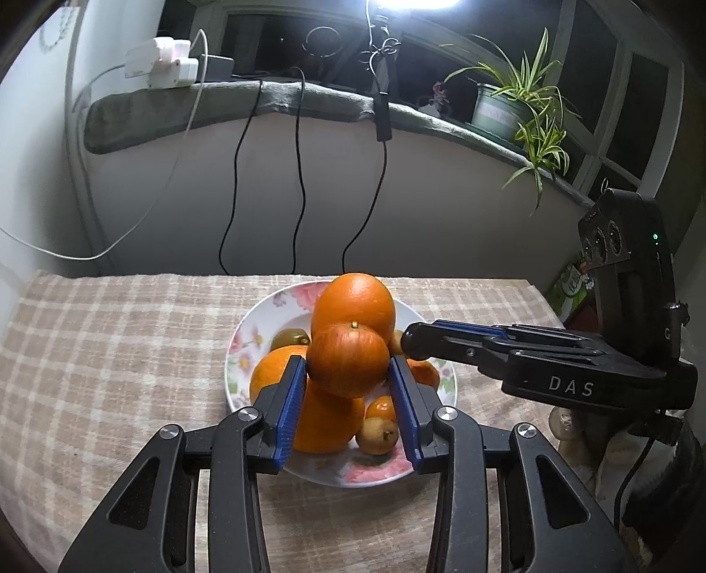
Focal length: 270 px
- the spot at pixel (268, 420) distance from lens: 0.077 meters
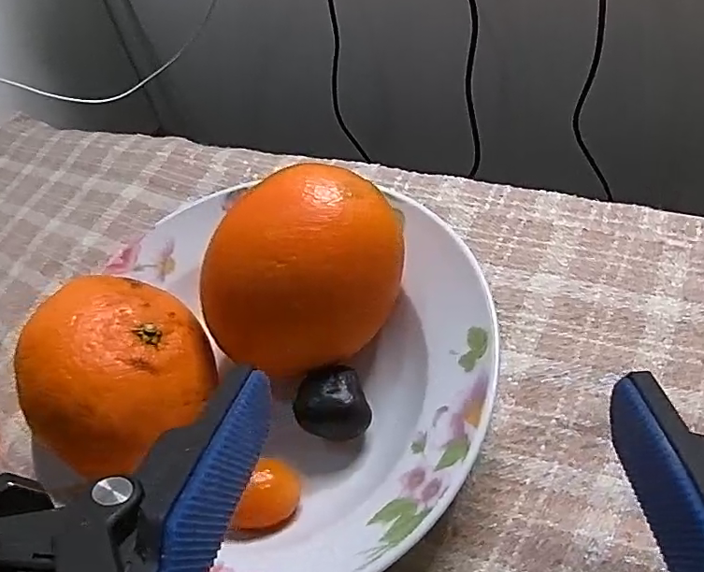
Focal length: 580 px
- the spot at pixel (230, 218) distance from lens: 0.188 meters
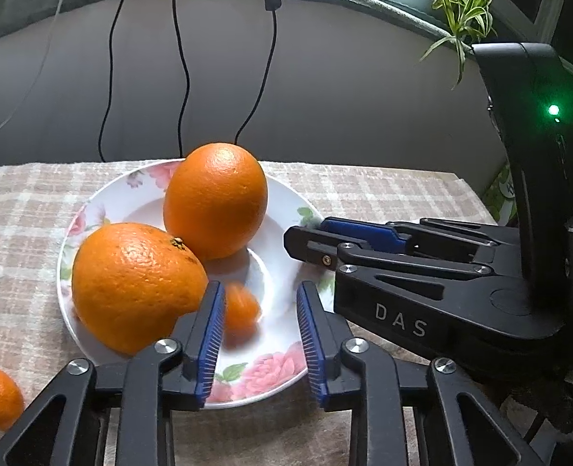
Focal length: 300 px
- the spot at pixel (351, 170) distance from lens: 0.334 meters
